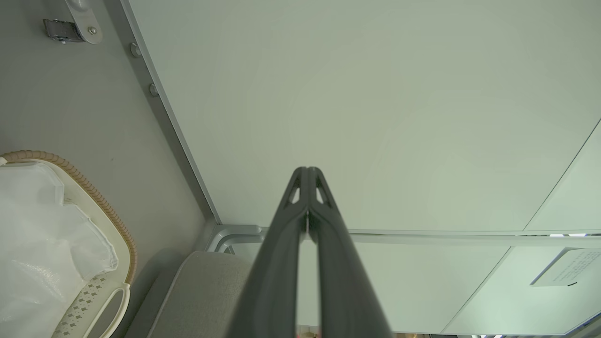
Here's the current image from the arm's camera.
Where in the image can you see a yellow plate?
Yellow plate not found.
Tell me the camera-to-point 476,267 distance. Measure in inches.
36.2 in.
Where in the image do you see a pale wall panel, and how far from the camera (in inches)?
375,93, 21.4 in
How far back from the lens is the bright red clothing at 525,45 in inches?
No bright red clothing in view.
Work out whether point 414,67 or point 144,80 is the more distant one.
Point 144,80.
